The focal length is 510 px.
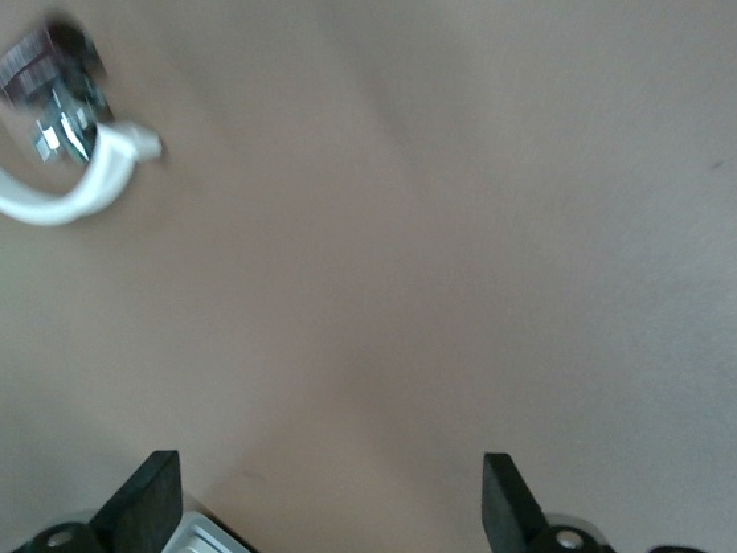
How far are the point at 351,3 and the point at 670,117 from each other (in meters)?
0.161

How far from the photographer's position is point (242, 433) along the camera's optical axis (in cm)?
40.1

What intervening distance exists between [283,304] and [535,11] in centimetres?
21.9

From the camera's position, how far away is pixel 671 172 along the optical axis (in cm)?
24.5

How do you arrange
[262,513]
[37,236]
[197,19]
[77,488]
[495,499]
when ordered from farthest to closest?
[77,488], [262,513], [37,236], [197,19], [495,499]

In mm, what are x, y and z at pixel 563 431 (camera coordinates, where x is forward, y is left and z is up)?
(318, -121, -97)

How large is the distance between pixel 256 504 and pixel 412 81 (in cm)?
36.0

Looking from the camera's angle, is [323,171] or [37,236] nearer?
[323,171]

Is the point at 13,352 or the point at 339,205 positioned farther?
the point at 13,352

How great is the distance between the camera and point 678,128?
0.777 ft

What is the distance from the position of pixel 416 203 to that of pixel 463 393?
127mm

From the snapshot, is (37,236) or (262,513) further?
(262,513)

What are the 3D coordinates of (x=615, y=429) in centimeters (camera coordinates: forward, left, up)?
(30.6, -14.9, -9.2)

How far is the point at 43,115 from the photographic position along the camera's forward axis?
12.45 inches

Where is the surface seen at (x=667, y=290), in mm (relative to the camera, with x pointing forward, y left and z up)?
(266, -156, -7)

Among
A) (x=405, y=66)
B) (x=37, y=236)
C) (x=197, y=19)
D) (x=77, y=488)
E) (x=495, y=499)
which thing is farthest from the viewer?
(x=77, y=488)

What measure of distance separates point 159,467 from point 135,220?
253mm

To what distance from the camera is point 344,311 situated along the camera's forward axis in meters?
0.329

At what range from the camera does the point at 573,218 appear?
0.873 ft

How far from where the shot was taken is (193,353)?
15.01 inches

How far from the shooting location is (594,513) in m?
0.335

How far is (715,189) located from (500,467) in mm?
190

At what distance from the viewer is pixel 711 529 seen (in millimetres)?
315
